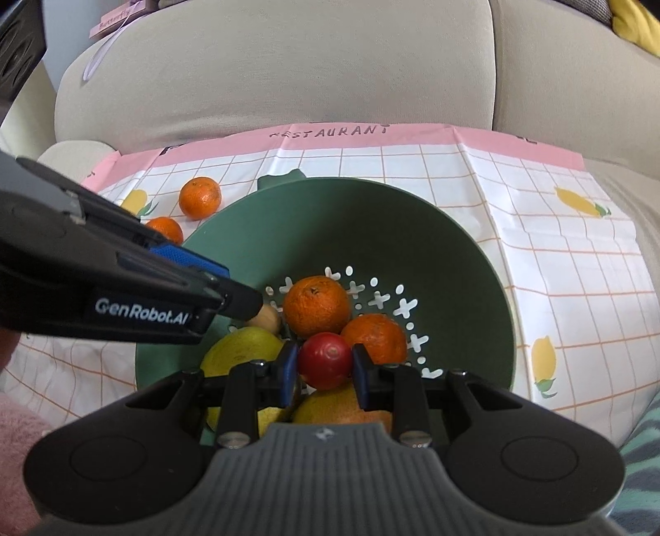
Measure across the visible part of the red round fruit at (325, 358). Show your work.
Physical size ≈ 2.7 cm
Opposite edges: (325, 332), (325, 389)
Apparent size = 389 − 332 = 57 px
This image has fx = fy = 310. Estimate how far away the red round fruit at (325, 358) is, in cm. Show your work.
Depth = focal length × physical size ÷ apparent size = 310 × 2.7 ÷ 57 = 14.7 cm
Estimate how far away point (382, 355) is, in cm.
17.4
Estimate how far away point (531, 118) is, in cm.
37.7
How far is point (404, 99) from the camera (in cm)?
40.7
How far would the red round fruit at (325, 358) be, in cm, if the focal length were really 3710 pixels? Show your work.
Depth = focal length × physical size ÷ apparent size = 3710 × 2.7 ÷ 57 = 175.7 cm
